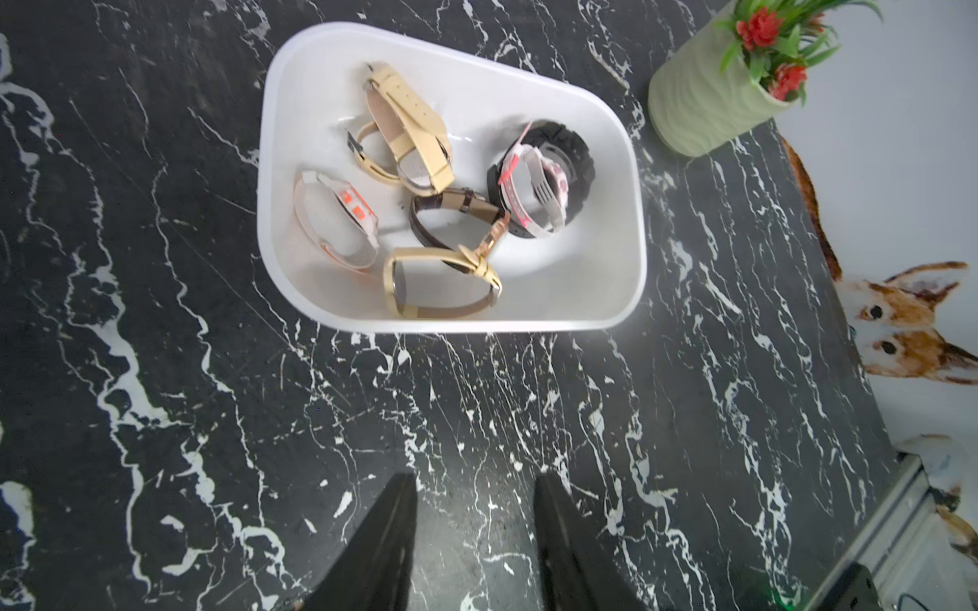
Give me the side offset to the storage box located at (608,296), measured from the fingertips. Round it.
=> right 0.10 metres
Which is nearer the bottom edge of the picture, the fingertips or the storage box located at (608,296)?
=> the fingertips
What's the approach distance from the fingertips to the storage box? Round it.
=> 0.16 metres
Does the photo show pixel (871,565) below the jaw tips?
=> yes
